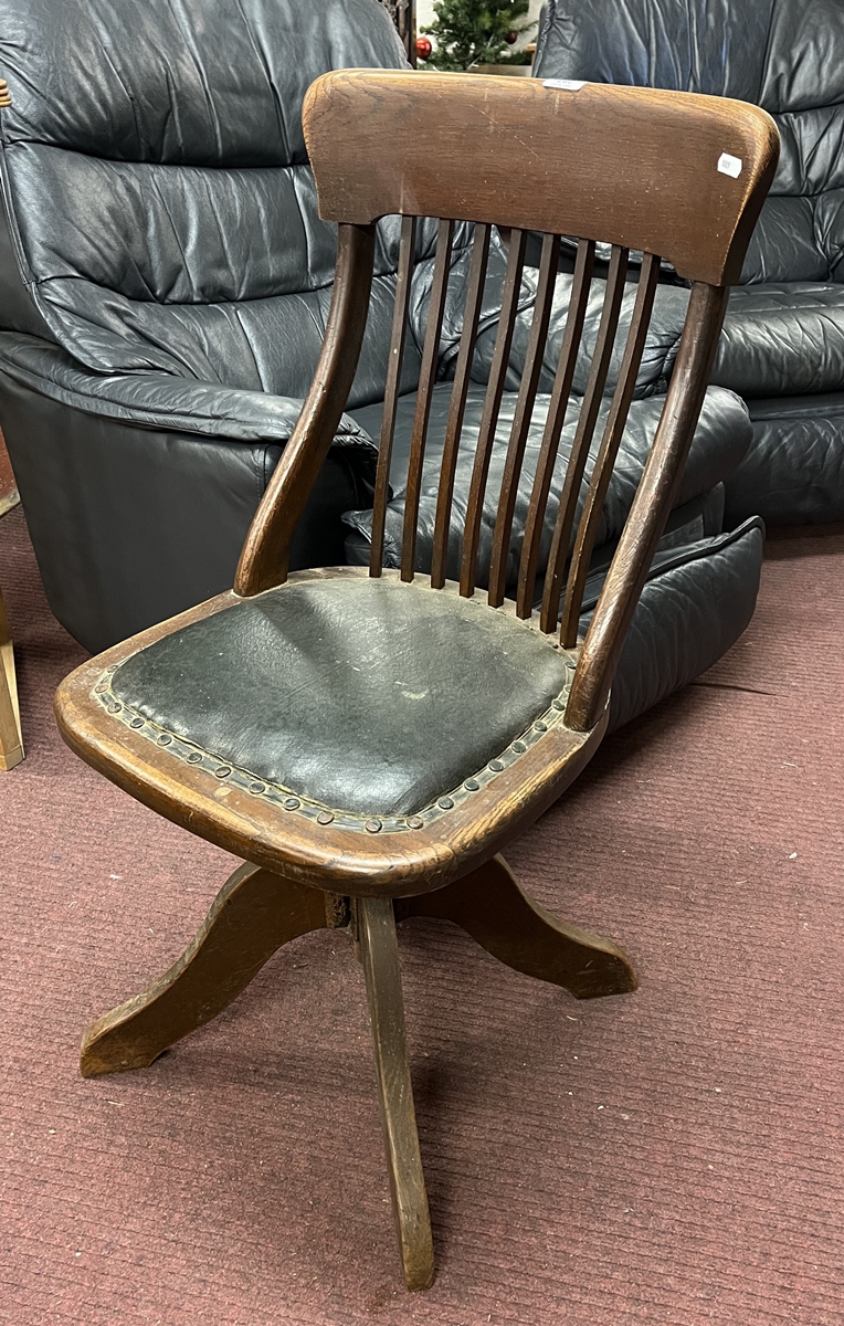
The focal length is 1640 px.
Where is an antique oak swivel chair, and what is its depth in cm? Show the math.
Pixel: (410, 655)
Edges: (410, 1286), (595, 88)
Size in pixels = √((595 − 410)² + (1286 − 88)²) = 1212 px
True size ≈ 91.4 cm
Distance = focal length × true size ÷ size in pixels = 1640 × 91.4 ÷ 1212 = 123.7 cm
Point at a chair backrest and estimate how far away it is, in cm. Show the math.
Pixel: (520, 192)
Edges: (558, 86), (569, 717)
Size in pixels = √((569 − 558)² + (717 − 86)²) = 631 px
True size ≈ 47.6 cm
Distance = focal length × true size ÷ size in pixels = 1640 × 47.6 ÷ 631 = 123.7 cm
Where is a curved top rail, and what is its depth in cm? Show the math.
Pixel: (546, 160)
Edges: (307, 128), (769, 185)
Size in pixels = √((769 − 307)² + (185 − 128)²) = 466 px
True size ≈ 34.5 cm
Distance = focal length × true size ÷ size in pixels = 1640 × 34.5 ÷ 466 = 121.4 cm
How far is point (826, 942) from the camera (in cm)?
157.7
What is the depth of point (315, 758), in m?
1.167
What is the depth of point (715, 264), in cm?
114.2
